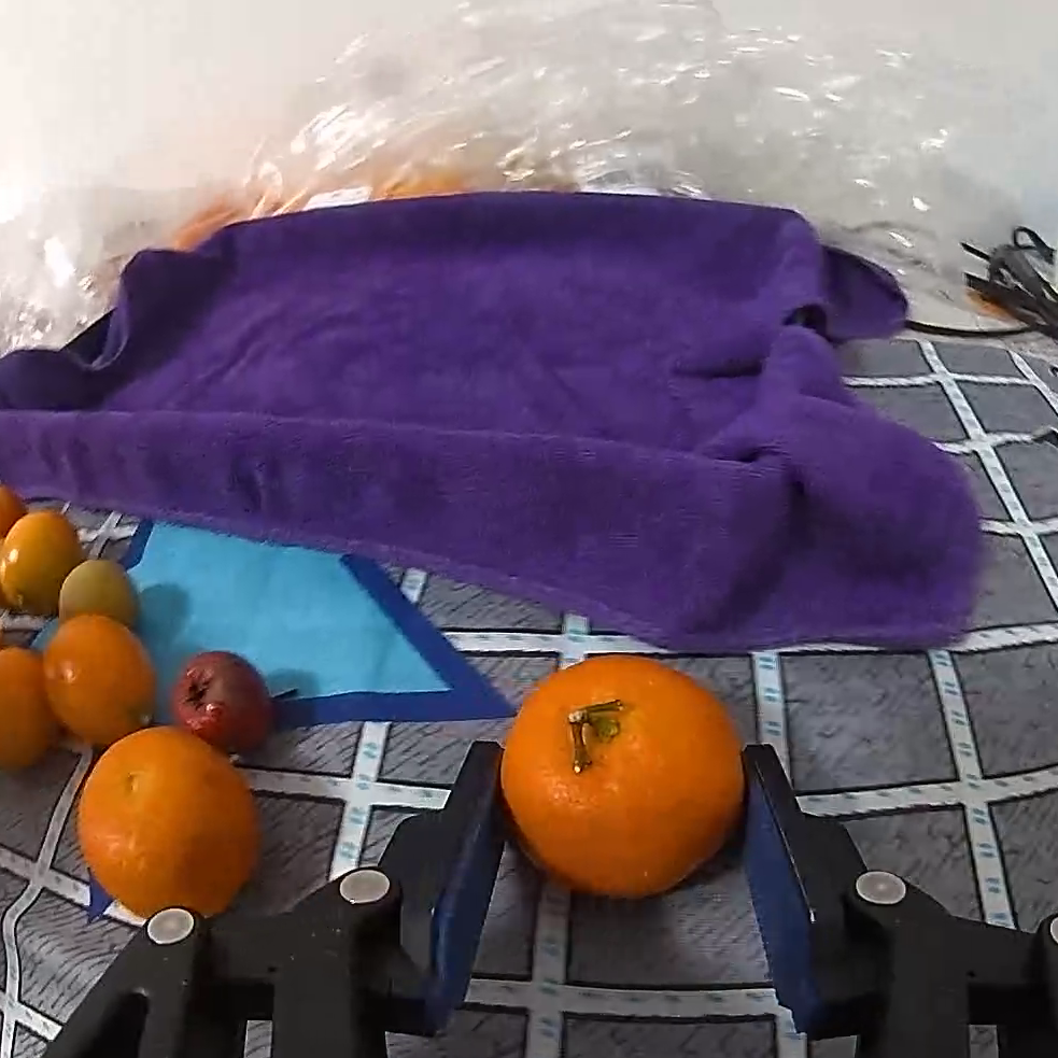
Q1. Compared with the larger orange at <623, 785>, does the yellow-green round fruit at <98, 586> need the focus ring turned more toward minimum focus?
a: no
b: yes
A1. a

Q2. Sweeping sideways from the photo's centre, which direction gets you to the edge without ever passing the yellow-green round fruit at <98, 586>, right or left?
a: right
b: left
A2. a

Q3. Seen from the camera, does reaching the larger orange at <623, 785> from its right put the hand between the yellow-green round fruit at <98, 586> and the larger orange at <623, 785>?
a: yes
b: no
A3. b

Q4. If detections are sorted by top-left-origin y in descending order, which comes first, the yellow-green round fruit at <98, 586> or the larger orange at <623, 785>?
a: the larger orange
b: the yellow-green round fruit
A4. a

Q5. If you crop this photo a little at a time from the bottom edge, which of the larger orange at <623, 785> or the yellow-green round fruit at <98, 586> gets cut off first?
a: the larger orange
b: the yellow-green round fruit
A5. a

